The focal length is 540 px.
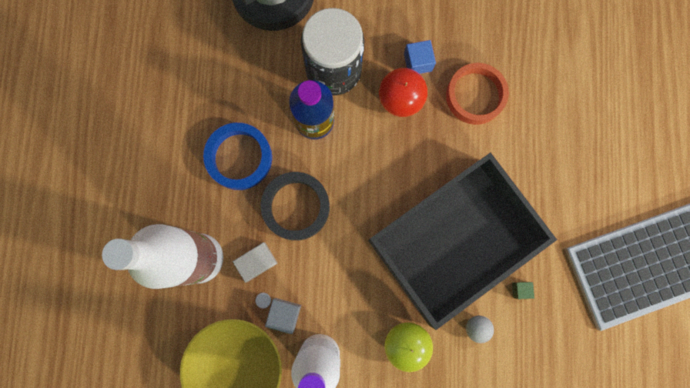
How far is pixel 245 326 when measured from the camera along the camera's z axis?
78.5 cm

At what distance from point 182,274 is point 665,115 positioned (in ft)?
2.527

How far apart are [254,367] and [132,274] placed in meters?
0.268

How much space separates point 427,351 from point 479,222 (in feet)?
0.702

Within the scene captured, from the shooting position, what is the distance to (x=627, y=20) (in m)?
0.880

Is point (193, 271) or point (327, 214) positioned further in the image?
point (327, 214)

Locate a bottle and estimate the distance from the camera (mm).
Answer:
(165, 256), 602 mm

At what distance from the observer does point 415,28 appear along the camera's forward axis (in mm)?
875

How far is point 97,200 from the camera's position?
0.833 meters

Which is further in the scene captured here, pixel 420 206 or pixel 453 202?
pixel 453 202

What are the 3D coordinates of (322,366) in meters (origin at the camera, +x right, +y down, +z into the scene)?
(-0.027, 0.204, 0.635)

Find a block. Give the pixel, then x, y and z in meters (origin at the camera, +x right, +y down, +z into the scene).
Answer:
(255, 262), at (-0.133, 0.101, 0.799)

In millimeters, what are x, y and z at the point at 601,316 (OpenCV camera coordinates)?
(383, 182, 803)

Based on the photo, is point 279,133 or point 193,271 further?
point 279,133

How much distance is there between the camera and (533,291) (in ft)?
2.615

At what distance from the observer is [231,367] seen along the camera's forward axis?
79.8 cm

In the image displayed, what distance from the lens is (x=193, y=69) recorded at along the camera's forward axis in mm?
862

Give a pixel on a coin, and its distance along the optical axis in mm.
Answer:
(262, 300), 813 mm

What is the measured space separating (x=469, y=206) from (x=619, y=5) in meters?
0.420

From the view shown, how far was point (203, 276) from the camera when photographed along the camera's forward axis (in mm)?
748
